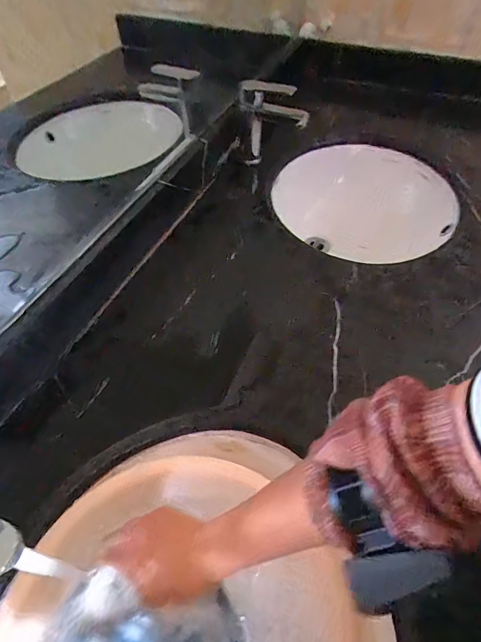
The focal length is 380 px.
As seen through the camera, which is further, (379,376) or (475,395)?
(379,376)

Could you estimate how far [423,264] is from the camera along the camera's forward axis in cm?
62.1

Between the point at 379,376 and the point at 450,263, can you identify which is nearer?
the point at 379,376

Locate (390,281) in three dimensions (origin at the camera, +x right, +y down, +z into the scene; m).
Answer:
(0.234, -0.062, 0.591)

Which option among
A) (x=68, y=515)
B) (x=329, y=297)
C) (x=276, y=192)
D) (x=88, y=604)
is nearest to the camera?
(x=88, y=604)

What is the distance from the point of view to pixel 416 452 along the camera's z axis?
23.7 centimetres

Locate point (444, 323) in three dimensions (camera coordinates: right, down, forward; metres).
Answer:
(0.294, 0.004, 0.546)

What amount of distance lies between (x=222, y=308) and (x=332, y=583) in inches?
13.98

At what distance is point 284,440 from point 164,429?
14.3cm

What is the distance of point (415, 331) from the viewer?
542mm

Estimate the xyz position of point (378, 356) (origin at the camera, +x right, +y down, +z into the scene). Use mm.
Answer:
(185, 48, 508)

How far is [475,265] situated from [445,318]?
0.431 ft

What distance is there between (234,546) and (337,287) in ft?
1.273

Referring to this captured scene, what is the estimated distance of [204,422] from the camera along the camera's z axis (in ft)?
1.498

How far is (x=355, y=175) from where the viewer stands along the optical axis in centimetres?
95.2

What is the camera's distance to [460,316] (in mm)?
552

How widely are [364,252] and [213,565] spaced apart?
0.977m

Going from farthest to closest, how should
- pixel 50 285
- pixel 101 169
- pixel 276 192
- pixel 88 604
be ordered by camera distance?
pixel 101 169 > pixel 276 192 > pixel 50 285 > pixel 88 604

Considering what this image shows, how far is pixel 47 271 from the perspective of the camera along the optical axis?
0.605 m

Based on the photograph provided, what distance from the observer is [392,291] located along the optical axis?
22.87 inches

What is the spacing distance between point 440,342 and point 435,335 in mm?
14

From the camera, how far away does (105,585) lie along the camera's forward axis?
31.2 cm

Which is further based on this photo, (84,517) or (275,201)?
(275,201)
